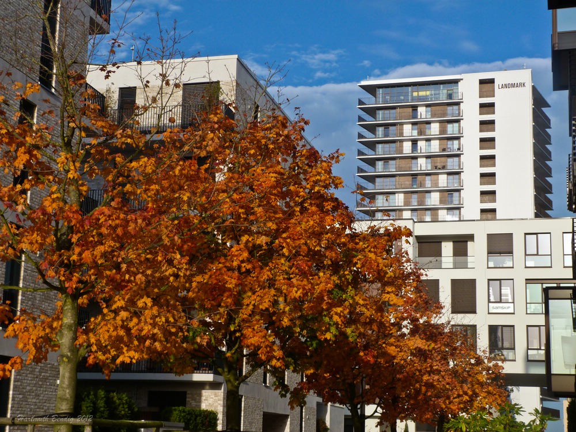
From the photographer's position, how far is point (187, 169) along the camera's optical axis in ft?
58.7

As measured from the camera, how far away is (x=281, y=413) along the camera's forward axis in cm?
4009

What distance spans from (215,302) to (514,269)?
45145 mm

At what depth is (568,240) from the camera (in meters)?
57.6

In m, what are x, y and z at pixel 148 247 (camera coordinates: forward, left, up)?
(12.59, 2.29, -0.52)

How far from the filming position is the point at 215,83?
108ft

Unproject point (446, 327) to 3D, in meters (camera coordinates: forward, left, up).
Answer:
(44.19, -9.19, -6.45)

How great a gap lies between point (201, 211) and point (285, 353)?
7.30 m

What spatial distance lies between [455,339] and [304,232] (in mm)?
22009

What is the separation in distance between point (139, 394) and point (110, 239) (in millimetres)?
21228

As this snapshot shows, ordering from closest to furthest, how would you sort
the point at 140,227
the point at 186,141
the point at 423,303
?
1. the point at 140,227
2. the point at 186,141
3. the point at 423,303

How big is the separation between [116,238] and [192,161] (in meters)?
5.38

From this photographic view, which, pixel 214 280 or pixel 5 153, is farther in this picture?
pixel 214 280

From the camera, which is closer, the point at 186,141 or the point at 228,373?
the point at 186,141

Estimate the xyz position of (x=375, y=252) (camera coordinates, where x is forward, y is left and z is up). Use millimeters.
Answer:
(20578, -2352, -986)

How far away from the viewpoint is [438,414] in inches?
1439

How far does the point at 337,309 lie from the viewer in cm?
1838

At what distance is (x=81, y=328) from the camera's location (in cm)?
1386

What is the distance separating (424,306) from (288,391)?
47.3 ft

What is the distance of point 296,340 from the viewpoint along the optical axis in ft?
68.3

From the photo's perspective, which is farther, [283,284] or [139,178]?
[283,284]

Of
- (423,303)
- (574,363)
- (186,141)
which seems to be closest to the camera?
(186,141)

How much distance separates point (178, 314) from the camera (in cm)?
1489
